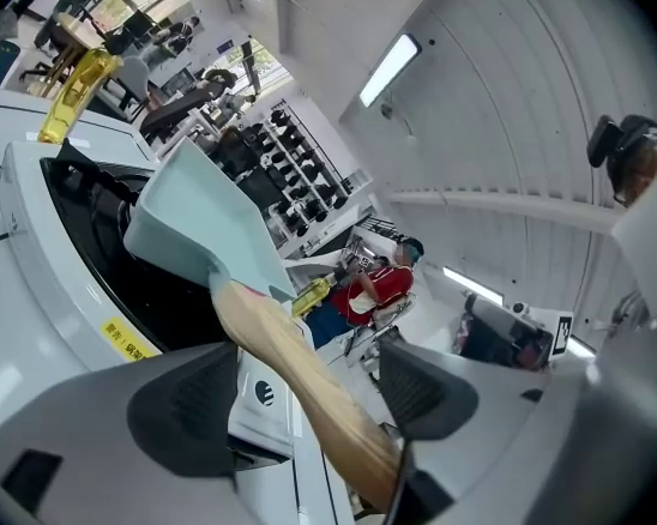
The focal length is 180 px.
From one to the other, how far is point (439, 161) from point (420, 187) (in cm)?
78.5

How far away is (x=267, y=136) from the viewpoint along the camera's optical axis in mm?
2486

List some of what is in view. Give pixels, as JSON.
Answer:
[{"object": "wooden handle", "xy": [283, 360]}, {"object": "pan", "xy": [194, 222]}]

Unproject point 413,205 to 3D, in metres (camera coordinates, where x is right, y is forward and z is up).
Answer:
(1.695, 3.399, 1.122)

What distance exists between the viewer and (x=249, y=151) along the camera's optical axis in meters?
1.66

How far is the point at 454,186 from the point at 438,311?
3.53m

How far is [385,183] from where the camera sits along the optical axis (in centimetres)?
366.4

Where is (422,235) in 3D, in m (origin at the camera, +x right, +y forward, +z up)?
(2.094, 3.823, 0.588)

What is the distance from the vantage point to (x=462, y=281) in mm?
2640

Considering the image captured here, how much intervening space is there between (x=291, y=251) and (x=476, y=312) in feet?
11.01

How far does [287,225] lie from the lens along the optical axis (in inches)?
121.50

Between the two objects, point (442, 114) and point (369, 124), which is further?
point (369, 124)

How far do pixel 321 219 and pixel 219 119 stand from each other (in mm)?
3319

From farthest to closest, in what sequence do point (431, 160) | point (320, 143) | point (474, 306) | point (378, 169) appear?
point (320, 143), point (378, 169), point (431, 160), point (474, 306)

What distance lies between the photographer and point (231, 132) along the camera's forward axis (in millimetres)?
1507

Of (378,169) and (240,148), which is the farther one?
(378,169)

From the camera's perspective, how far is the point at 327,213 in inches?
123.85

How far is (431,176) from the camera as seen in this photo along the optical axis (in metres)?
2.44
